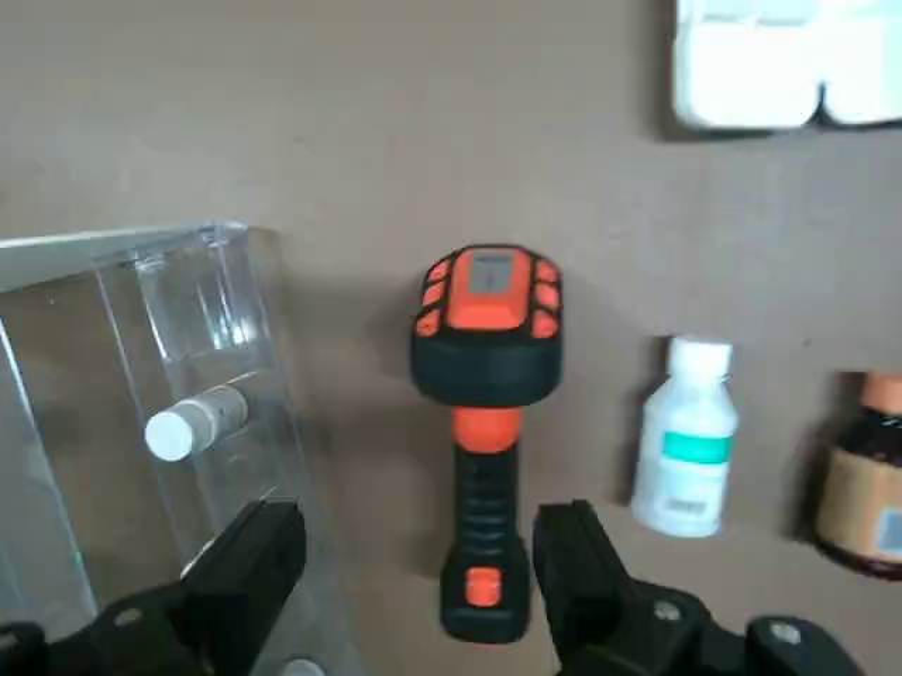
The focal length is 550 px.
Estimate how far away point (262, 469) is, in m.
0.343
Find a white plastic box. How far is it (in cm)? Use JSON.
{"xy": [789, 64], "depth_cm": 25.7}
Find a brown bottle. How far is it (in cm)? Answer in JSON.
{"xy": [863, 480], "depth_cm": 26.8}
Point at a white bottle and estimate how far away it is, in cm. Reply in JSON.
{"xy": [687, 441], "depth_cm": 26.9}
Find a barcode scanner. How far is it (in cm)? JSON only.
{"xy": [486, 424], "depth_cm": 24.0}
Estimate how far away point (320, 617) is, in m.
0.356
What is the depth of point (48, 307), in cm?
34.0
